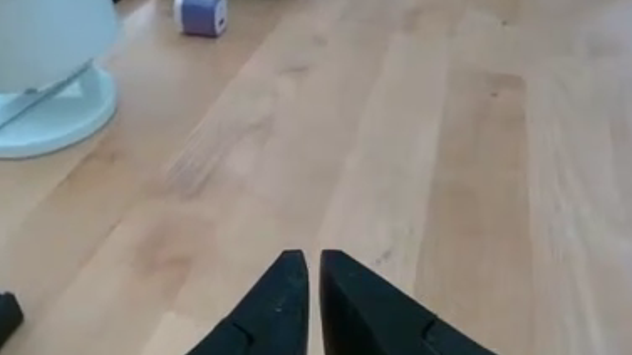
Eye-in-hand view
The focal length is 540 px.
- How big is the depth gap between the spot at [533, 84] and the spot at [631, 161] in cm?
- 6.2 centimetres
- How big is the depth gap between the spot at [163, 20] and the spot at [294, 143] in cm?
- 13.3 centimetres
- How big is the depth gap between the spot at [471, 61] and the spot at [260, 352] in cm?
- 32.7 centimetres
- I'd like to know the distance between the spot at [631, 161] and the spot at [533, 84]. Use cm.
- 8.5 centimetres
- Find the distance between the spot at [471, 61] and the spot at [294, 143]. Use cm.
- 15.9 centimetres
- How distant is the spot at [260, 352] from the spot at [163, 20] in cm?
- 42.4 centimetres
- What's the depth of the spot at [542, 119] in this frame in cm?
- 33.5 centimetres
